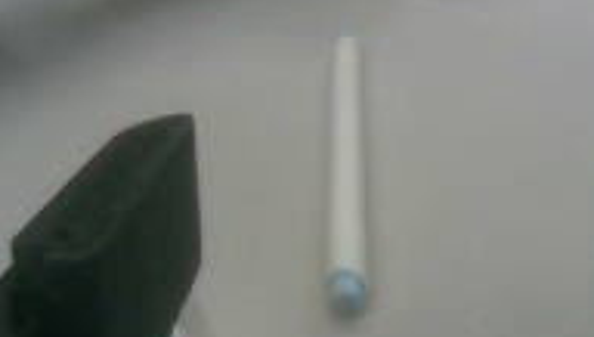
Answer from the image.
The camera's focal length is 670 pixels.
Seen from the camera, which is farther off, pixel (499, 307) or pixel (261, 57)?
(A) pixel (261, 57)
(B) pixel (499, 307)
A
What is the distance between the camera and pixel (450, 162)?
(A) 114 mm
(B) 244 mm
B
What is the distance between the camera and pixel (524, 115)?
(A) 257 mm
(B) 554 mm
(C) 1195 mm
A
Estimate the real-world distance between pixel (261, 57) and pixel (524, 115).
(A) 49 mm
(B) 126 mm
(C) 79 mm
B
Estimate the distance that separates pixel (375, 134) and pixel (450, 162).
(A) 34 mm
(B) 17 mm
A
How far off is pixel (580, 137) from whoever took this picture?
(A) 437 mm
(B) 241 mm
B
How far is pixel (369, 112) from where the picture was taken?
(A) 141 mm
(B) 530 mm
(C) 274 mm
C
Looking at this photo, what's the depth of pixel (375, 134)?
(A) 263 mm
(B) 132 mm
A
